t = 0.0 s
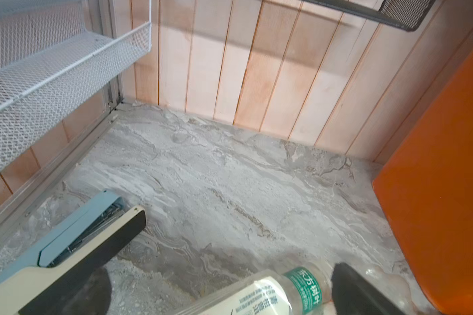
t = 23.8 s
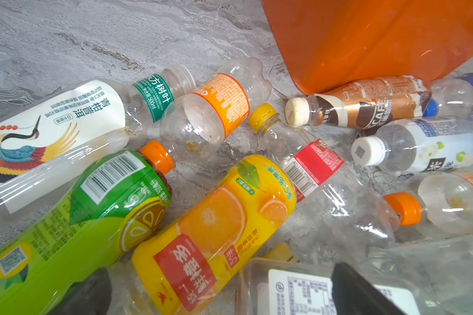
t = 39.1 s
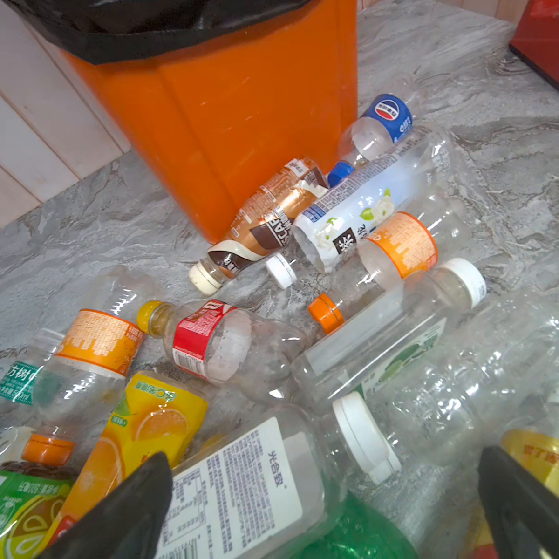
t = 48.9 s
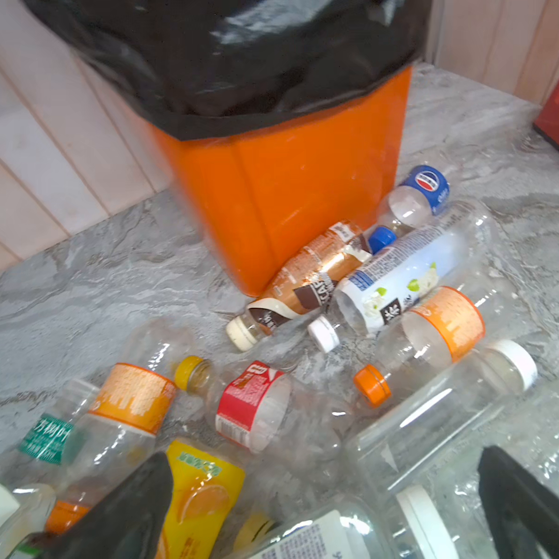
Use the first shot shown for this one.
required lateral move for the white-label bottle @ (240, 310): Right
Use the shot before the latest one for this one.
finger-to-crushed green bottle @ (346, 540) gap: 119 mm
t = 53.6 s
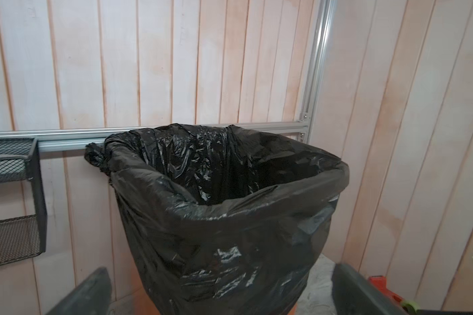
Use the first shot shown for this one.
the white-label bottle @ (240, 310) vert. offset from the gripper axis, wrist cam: Down 121 mm
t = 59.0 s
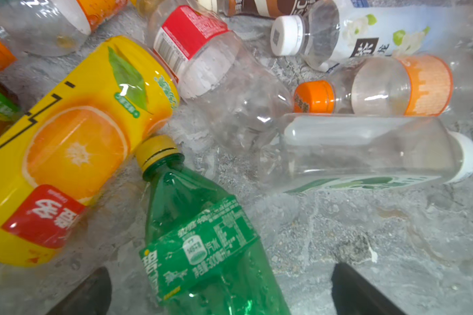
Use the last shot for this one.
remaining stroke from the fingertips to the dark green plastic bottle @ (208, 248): 32 mm
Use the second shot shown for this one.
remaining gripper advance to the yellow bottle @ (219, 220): 60 mm
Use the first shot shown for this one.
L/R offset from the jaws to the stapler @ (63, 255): Left 162 mm
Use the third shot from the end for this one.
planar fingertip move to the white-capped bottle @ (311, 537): Left 6 mm, down 107 mm
